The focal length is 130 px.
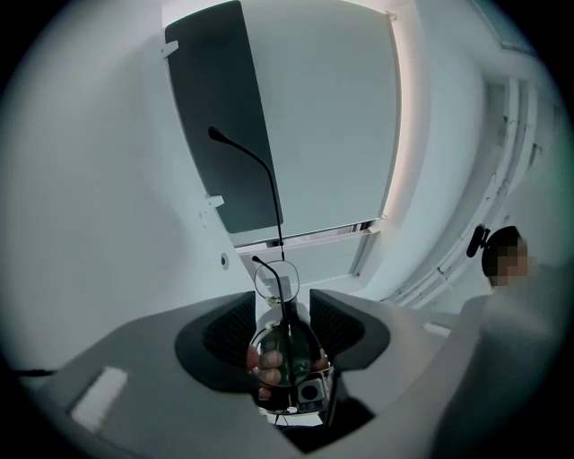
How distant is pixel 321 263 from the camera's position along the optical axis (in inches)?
46.42

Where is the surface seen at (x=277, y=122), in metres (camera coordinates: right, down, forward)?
(-0.032, -0.409, 0.435)

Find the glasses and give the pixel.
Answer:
[287,350]

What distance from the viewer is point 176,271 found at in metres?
0.258

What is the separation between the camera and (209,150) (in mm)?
344

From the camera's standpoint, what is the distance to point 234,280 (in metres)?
0.565

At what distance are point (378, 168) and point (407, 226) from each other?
42.7 centimetres

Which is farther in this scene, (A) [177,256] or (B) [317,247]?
(B) [317,247]

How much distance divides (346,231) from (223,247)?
900mm

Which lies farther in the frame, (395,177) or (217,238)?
(395,177)

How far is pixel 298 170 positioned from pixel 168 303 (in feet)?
2.069

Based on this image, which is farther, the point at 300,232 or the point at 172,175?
the point at 300,232

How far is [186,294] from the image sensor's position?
27.2cm

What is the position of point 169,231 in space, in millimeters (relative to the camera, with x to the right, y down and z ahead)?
(-269, 5, 255)

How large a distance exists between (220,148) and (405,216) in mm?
956

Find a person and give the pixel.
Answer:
(507, 255)

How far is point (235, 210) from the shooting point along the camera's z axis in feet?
1.577

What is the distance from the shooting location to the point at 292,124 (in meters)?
0.445

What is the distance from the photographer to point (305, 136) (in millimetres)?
480
